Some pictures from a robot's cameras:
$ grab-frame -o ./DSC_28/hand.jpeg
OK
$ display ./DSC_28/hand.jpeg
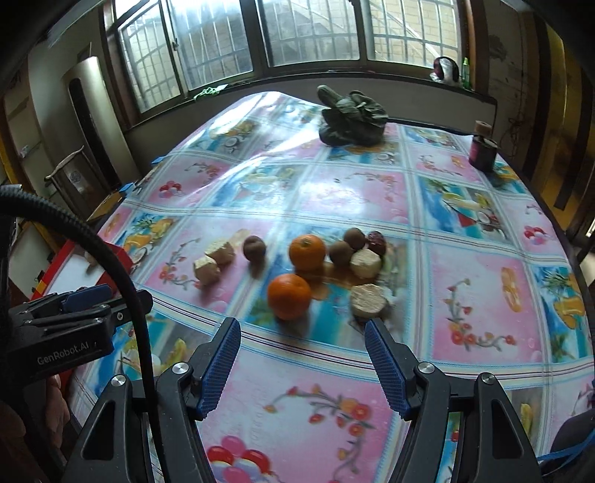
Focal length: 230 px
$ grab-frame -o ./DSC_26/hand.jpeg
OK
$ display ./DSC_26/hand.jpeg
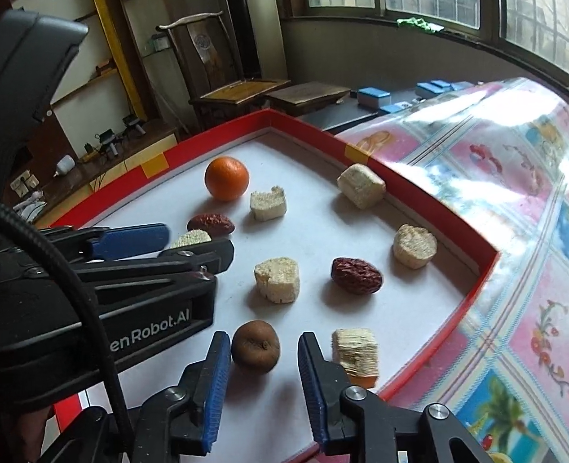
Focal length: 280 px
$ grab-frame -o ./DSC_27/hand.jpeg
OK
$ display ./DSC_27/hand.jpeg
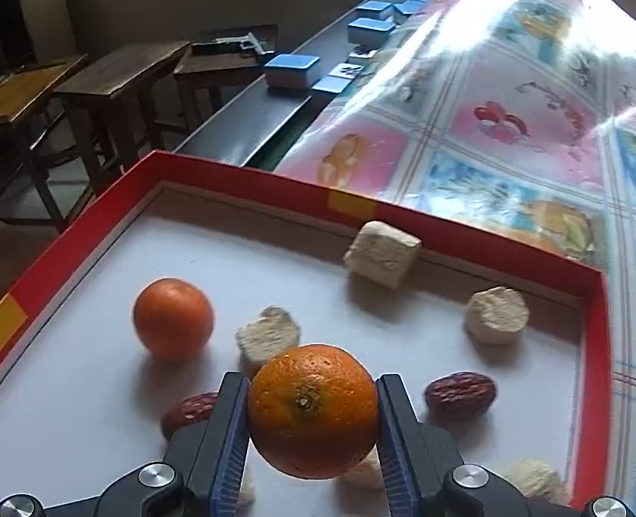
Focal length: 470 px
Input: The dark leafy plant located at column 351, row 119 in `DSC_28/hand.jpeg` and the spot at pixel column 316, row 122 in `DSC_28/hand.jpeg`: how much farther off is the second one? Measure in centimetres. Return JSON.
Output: {"result_cm": 10.2}
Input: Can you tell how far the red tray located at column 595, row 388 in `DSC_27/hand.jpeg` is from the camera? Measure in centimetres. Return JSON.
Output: {"result_cm": 16.9}
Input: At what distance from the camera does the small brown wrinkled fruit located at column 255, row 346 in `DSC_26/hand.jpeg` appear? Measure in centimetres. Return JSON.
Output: {"result_cm": 11.2}
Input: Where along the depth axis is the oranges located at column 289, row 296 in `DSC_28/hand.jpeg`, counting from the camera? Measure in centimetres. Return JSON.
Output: {"result_cm": 16.1}
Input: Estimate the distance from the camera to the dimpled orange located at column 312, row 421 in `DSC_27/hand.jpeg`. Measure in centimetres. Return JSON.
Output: {"result_cm": 9.8}
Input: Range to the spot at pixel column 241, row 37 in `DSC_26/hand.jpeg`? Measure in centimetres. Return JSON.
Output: {"result_cm": 141.4}
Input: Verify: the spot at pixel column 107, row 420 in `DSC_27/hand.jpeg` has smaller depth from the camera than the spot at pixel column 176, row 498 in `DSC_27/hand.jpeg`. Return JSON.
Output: {"result": false}
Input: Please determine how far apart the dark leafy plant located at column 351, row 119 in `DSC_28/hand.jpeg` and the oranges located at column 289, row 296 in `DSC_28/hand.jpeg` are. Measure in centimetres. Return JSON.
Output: {"result_cm": 37.3}
